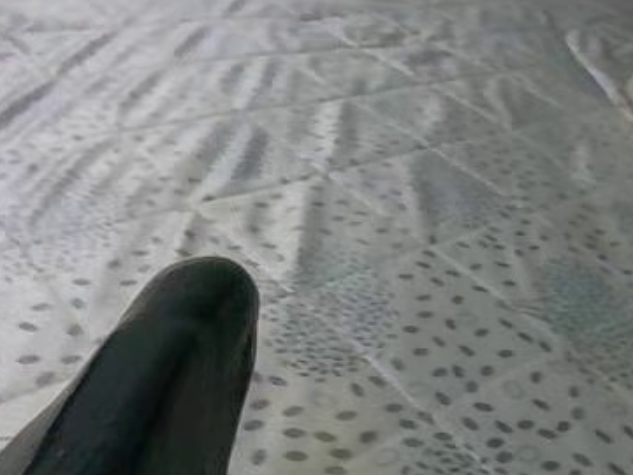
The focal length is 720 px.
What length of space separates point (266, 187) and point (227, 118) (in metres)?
0.10

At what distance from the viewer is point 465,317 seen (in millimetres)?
384

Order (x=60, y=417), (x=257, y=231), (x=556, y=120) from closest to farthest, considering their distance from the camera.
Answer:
(x=60, y=417)
(x=257, y=231)
(x=556, y=120)

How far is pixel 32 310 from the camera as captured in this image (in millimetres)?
357

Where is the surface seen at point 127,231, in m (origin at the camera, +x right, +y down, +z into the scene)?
(-0.103, -0.003, 0.419)

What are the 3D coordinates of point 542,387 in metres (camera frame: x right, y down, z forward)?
(0.112, 0.074, 0.345)

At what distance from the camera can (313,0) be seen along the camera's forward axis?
827 mm

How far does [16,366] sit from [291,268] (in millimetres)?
144

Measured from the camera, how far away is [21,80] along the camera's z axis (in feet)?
1.86

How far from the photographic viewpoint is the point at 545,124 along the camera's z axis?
0.63 meters

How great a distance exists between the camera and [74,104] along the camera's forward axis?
54.3 centimetres

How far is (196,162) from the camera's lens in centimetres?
49.1

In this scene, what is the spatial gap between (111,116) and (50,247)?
16.1 cm

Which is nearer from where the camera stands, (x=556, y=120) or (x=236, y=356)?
(x=236, y=356)

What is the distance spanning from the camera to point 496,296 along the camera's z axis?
404mm

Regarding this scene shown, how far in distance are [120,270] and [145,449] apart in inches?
13.13

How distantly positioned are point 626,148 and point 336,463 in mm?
443

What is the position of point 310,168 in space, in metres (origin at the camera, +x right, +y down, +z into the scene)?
(-0.003, -0.048, 0.505)

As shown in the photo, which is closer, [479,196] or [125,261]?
[125,261]

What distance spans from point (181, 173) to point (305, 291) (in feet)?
0.45

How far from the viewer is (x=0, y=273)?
14.89 inches

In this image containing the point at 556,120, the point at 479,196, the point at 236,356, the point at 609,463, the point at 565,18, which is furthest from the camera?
the point at 565,18

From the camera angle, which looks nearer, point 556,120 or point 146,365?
point 146,365
